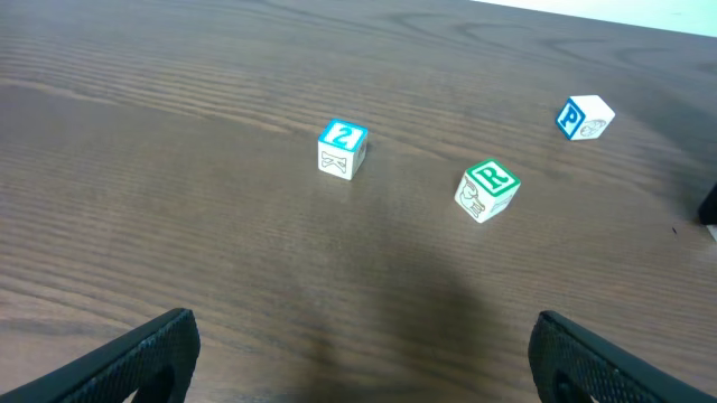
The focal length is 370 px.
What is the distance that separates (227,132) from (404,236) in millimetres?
173

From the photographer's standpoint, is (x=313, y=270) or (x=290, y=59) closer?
(x=313, y=270)

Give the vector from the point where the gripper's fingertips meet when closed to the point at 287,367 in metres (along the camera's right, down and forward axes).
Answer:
(-0.039, 0.056, 0.100)

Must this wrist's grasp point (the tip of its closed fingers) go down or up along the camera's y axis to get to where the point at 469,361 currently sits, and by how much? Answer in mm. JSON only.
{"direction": "down", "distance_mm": 56}

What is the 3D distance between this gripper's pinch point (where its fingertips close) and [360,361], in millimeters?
119

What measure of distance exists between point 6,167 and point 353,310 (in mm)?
276

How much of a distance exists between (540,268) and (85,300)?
0.285 m

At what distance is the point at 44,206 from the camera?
0.246 meters

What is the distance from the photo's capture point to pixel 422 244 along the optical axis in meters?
0.252

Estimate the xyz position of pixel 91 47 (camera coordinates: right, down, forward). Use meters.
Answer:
(-0.278, -0.159, 0.369)

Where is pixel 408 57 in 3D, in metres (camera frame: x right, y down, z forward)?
(0.052, -0.162, 0.406)

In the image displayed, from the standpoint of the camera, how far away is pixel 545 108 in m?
0.368

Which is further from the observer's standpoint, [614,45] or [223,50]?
[614,45]

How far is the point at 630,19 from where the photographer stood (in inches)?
21.04

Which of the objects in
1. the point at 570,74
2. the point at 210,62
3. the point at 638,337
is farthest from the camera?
the point at 570,74

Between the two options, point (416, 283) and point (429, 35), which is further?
point (429, 35)

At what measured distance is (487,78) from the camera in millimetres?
393

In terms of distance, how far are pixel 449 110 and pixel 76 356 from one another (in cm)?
33.2

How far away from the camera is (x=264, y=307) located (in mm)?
215

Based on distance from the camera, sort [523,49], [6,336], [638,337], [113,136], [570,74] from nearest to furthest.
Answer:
[6,336] < [638,337] < [113,136] < [570,74] < [523,49]

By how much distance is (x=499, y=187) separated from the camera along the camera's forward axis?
0.250 meters

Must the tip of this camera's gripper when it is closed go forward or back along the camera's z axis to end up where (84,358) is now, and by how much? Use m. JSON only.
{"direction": "back", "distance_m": 0.030}

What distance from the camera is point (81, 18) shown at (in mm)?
404

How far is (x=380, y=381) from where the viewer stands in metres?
0.195

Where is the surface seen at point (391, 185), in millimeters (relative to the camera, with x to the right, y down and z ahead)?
(23, -13, 284)

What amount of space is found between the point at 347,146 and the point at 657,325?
232mm

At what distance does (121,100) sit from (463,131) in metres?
0.309
